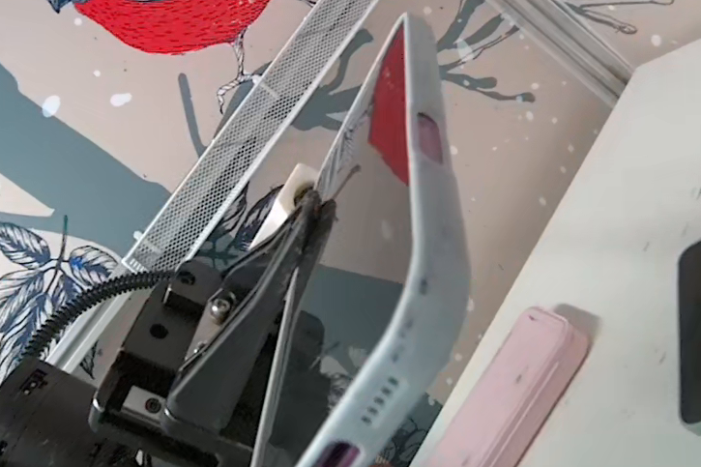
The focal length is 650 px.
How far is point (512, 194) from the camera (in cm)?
84.8
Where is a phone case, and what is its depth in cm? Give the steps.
Position in the image: (529, 374)
Endpoints: (463, 405), (528, 445)
Apparent size = sqrt((528 - 463)^2 + (445 - 405)^2) = 76 px
Actual size ≈ 6.9 cm
Depth = focal length * actual size / apparent size = 650 * 6.9 / 76 = 59.0 cm
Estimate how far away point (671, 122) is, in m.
0.667
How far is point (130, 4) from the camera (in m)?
0.780
